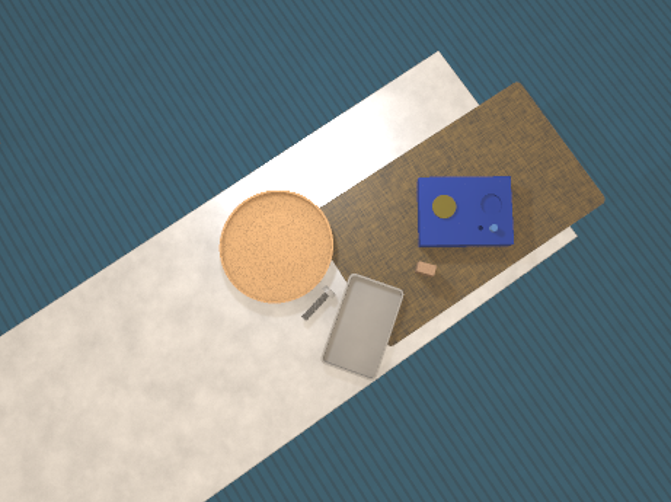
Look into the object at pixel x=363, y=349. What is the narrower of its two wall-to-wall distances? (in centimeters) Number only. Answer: 11.2
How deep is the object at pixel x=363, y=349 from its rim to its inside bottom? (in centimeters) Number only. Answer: 1.6
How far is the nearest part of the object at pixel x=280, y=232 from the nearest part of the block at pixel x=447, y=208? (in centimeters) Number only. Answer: 18.1
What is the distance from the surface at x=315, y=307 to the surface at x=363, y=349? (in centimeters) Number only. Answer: 13.3
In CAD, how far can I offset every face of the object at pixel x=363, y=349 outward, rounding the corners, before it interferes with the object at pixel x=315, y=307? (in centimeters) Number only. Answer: 1.4
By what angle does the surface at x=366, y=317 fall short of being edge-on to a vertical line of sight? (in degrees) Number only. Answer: 90
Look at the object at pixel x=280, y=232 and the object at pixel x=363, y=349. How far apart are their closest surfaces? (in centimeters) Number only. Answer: 4.7
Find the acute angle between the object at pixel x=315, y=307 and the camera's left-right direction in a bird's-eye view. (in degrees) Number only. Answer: 46
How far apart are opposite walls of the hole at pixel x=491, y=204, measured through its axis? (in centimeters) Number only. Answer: 4.5
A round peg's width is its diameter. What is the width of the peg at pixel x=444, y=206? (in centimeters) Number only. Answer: 4.9
